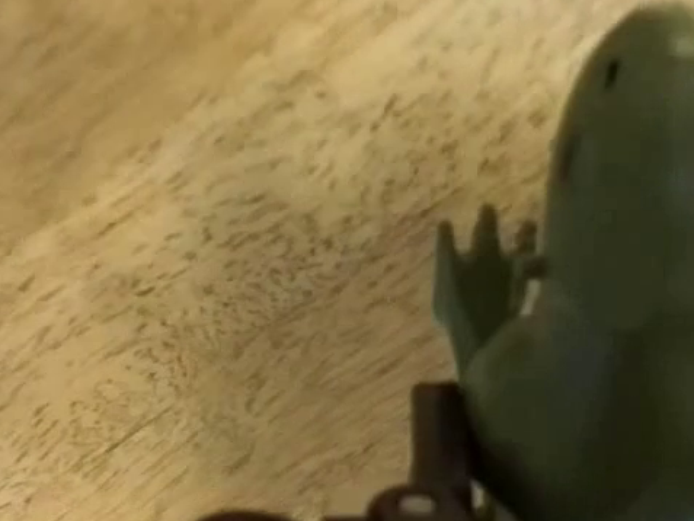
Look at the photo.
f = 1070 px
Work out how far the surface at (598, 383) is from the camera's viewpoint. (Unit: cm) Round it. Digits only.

14

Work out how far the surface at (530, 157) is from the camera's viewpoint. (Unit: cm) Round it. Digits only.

30

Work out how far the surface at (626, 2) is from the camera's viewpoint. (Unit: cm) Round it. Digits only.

28

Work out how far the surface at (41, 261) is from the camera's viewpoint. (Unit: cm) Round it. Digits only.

34

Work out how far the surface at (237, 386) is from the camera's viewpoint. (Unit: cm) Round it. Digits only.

35

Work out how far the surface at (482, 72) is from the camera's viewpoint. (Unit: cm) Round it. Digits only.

29

